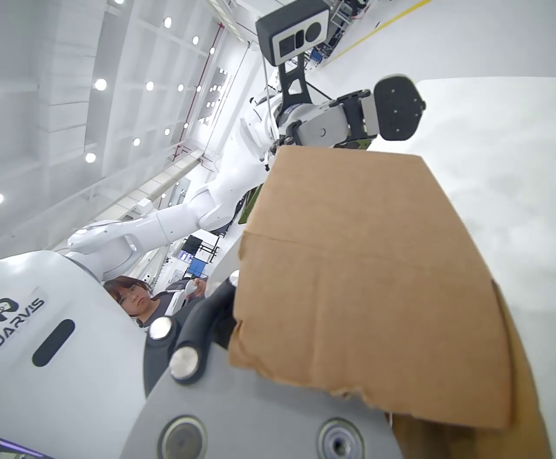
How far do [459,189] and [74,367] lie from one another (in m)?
0.62

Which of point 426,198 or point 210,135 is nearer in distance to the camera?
point 426,198

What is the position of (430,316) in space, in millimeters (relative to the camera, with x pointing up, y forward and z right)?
(-26, 50, 42)

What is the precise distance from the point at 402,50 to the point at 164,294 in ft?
9.11

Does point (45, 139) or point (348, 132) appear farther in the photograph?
point (45, 139)

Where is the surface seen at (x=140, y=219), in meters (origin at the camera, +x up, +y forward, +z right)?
(-0.008, 0.475, -0.305)

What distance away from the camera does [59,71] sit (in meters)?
3.10

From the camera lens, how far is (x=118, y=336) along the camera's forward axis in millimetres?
334

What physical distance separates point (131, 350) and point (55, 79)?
5057 mm

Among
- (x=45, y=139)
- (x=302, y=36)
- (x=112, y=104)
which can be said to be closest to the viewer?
(x=302, y=36)

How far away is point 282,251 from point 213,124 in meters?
7.77

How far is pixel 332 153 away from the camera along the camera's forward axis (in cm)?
11.1

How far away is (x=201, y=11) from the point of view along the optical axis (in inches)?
206.95

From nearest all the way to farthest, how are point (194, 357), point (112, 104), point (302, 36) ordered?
1. point (194, 357)
2. point (302, 36)
3. point (112, 104)

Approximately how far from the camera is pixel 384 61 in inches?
81.44

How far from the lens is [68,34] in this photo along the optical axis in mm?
2932

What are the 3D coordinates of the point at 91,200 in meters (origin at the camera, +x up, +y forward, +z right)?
(0.373, 4.864, -4.385)

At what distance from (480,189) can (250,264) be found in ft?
1.20

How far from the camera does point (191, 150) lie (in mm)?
7230

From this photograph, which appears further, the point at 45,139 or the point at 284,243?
the point at 45,139

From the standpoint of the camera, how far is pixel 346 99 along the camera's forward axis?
206 mm

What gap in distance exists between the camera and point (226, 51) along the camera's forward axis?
6193 millimetres

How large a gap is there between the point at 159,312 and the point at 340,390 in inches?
43.25
